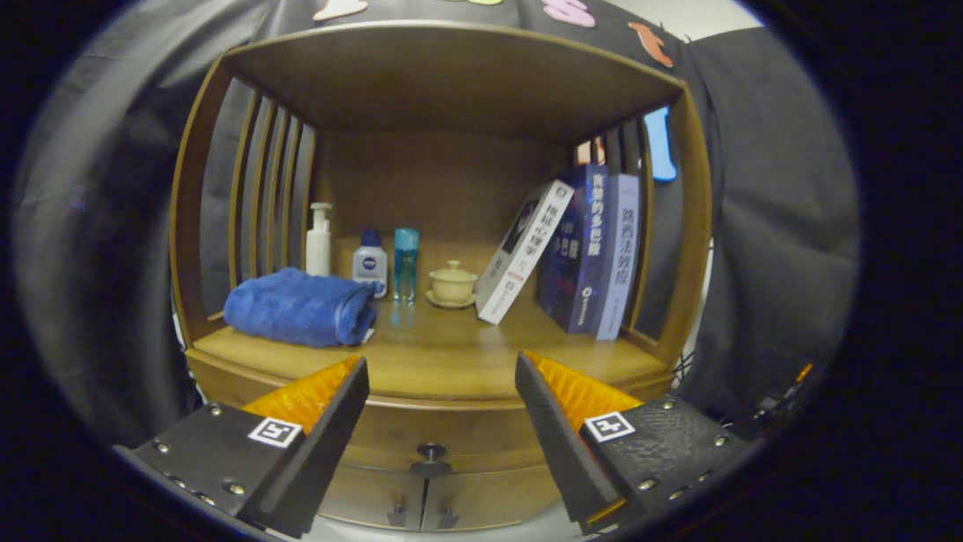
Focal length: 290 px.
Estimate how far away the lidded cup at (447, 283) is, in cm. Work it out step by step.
Physical span ≈ 7.2 cm
Opposite edges: (429, 280), (472, 288)
Span in the image = √((472 - 429)² + (288 - 280)²) = 44 px
Depth = focal length × physical span / span in the image = 290 × 7.2 / 44 = 47.5 cm
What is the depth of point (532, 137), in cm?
52.7
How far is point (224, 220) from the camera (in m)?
0.525
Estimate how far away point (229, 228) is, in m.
0.293
